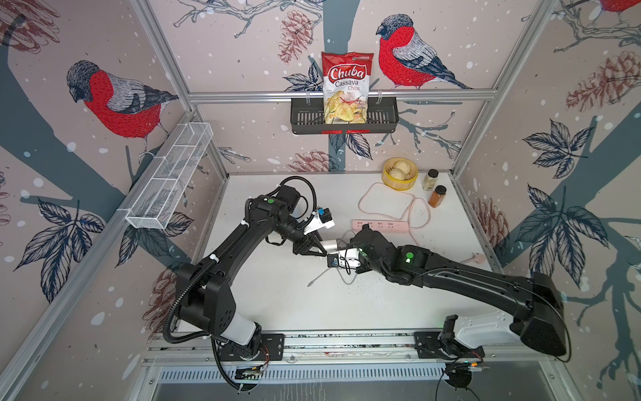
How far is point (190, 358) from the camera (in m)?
0.73
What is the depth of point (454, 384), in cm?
68.7
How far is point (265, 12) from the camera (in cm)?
77.4
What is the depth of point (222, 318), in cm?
44.7
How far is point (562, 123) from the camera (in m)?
0.70
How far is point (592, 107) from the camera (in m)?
0.62
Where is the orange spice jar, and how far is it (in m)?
(435, 199), 1.055 m
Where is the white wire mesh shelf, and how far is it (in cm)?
(155, 201), 72.6 cm
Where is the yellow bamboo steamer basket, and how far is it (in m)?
(400, 174), 1.128 m
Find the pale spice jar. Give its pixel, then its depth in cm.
(429, 183), 111.8 cm
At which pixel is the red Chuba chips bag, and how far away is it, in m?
(346, 76), 0.862 m
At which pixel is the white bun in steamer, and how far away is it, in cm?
(401, 168), 117.3 cm
